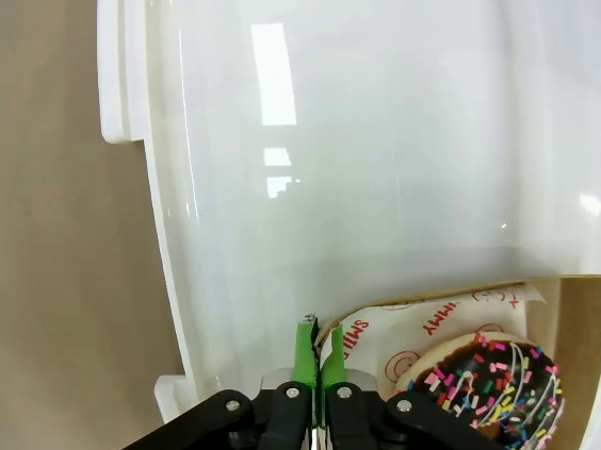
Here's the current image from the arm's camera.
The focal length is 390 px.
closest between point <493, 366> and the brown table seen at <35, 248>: Point <493, 366>.
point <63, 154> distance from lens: 153 millimetres.
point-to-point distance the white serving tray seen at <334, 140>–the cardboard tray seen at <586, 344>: 145 millimetres.
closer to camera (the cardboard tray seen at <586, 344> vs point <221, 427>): Point <221, 427>.
